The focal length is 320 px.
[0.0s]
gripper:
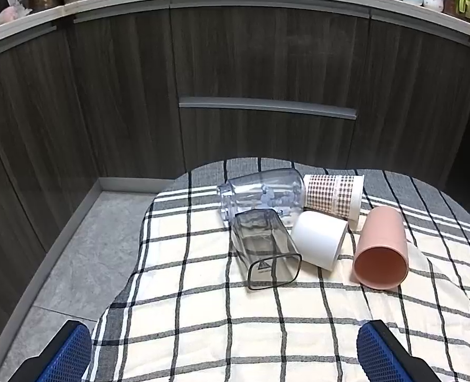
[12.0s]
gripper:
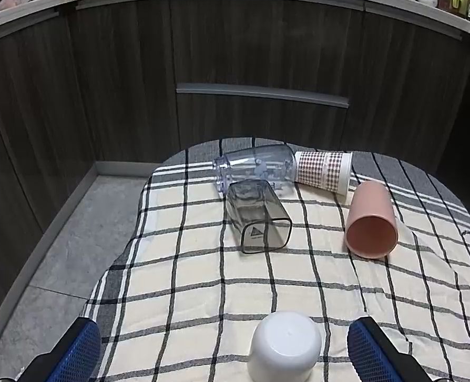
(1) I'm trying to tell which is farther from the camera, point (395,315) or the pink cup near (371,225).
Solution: The pink cup near (371,225).
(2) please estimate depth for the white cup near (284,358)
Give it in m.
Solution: 0.243 meters.
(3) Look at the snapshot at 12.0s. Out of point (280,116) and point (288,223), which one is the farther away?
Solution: Point (280,116).
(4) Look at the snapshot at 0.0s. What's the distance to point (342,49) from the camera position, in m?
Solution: 0.877 meters.
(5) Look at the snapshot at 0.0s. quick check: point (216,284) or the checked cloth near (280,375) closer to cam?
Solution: The checked cloth near (280,375).
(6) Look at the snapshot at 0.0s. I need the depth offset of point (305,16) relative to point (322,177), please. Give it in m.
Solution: 0.349 meters.
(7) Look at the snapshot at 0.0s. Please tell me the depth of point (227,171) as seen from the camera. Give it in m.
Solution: 0.599 meters.
